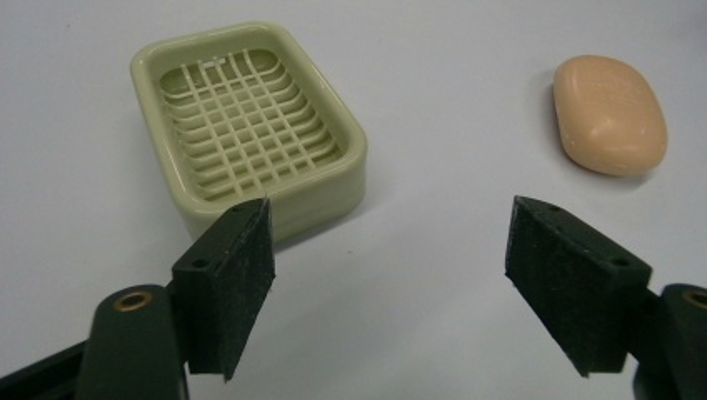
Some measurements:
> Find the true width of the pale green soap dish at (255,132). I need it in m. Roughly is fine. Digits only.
0.08
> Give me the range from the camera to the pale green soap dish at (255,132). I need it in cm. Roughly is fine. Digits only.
18
